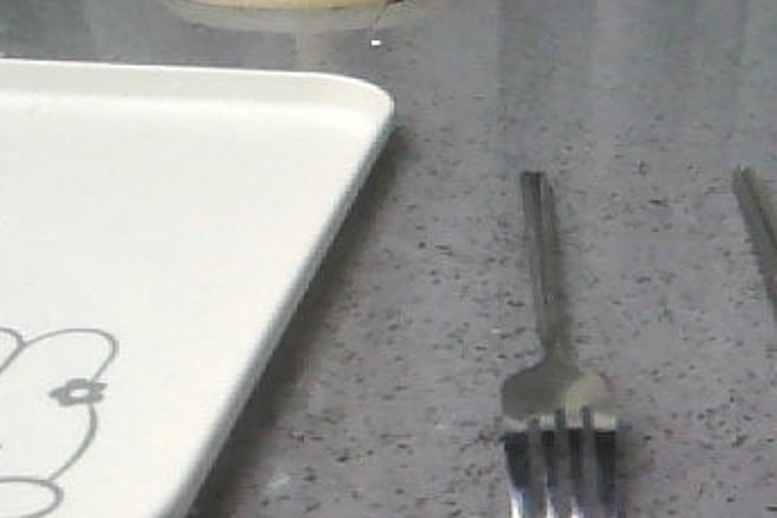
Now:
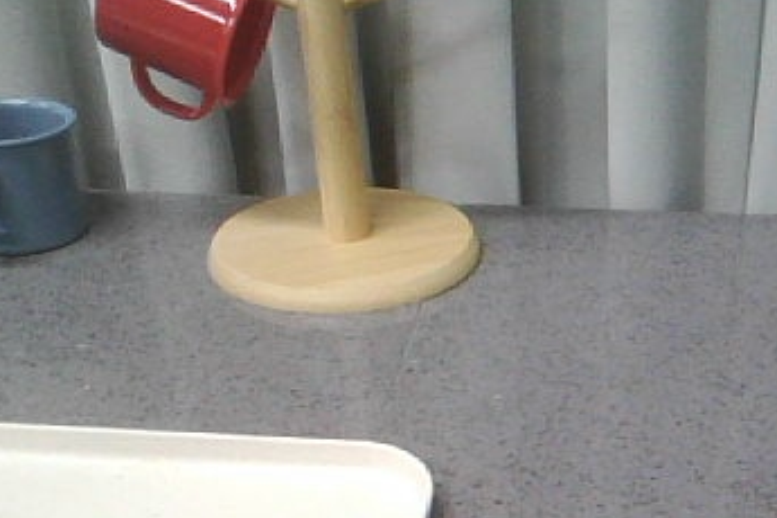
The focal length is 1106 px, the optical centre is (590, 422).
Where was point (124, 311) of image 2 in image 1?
[52, 5]
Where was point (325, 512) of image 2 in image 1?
[268, 141]
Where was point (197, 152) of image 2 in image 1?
out of view
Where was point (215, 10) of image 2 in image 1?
out of view
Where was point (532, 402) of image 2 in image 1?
[513, 71]
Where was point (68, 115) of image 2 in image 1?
out of view
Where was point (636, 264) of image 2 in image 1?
out of view
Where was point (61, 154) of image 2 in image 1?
out of view
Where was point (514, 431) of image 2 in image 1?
[492, 92]
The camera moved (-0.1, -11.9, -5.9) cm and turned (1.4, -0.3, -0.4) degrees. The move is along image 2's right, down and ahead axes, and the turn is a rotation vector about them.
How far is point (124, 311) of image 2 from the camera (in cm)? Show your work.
Match in image 1: (52, 5)
Lens distortion: small
Corrected for the turn = (52, 5) rotated by (-1.4, 0.3, 0.4) degrees = (67, 33)
Shift in y = 33 - 311 = -278 px
Pixels from centre = 33 - 422 = -389 px
Depth = (focal length * move down - pixels from centre * move ahead) / shift = (1106 * (-11.9) - (-389) * (-5.9)) / (-278) = (-13161.4 - 2295.1) / (-278) = -15456.5 / (-278) = 55.6 cm
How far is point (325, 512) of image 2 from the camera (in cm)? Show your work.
Match in image 1: (268, 141)
Lens distortion: small
Corrected for the turn = (268, 141) rotated by (-1.4, 0.3, 0.4) degrees = (278, 168)
Shift in y = 168 - 512 = -344 px
Pixels from centre = 168 - 422 = -254 px
Depth = (focal length * move down - pixels from centre * move ahead) / shift = (1106 * (-11.9) - (-254) * (-5.9)) / (-344) = (-13161.4 - 1498.6) / (-344) = -14660 / (-344) = 42.6 cm
